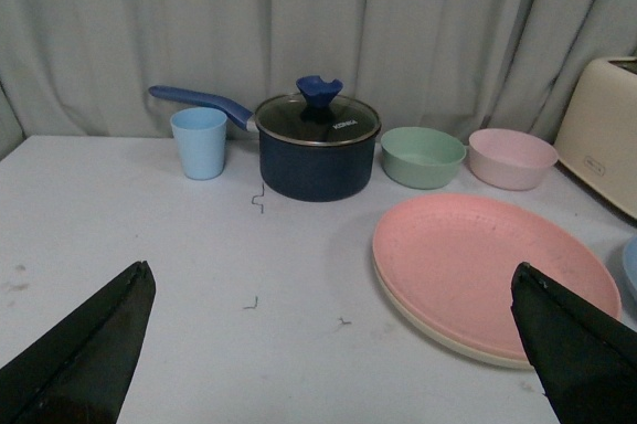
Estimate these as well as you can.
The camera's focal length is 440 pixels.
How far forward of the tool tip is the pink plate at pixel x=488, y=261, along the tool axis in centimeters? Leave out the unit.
29
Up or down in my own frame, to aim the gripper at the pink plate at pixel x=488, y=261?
down
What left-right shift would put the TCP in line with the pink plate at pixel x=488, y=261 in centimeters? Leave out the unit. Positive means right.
+21
